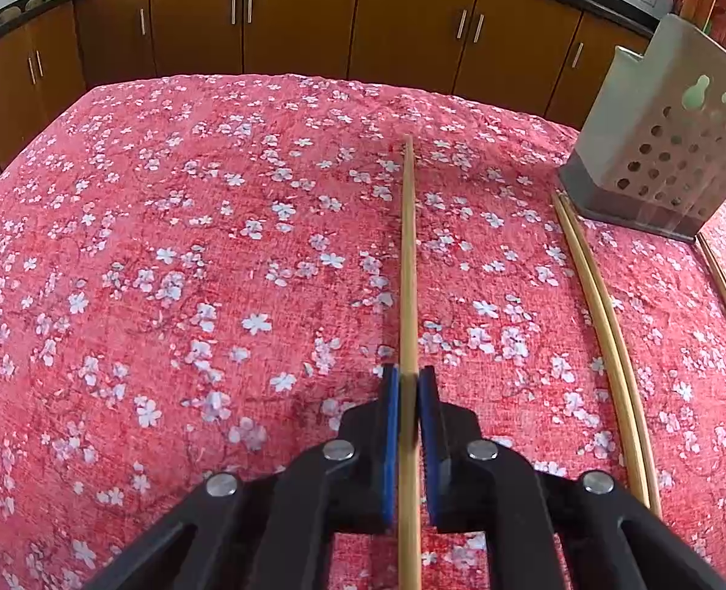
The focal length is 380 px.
Operator: Who is nearer to the camera, the pale wooden chopstick @ (407, 254) or point (251, 533)?
Robot: point (251, 533)
Operator: Could you estimate how far the grey perforated utensil holder @ (676, 146) is from the camera, in cm?
Robot: around 15.1 cm
Operator: In this photo, does the cloth-covered table @ (162, 254) lie less than 10 cm from the point the shot was taken from?
Robot: no
Operator: Could you tell me how far apart the cloth-covered table @ (162, 254) and the grey perforated utensil holder @ (676, 146) really are, in cm?
Robot: around 28.6 cm
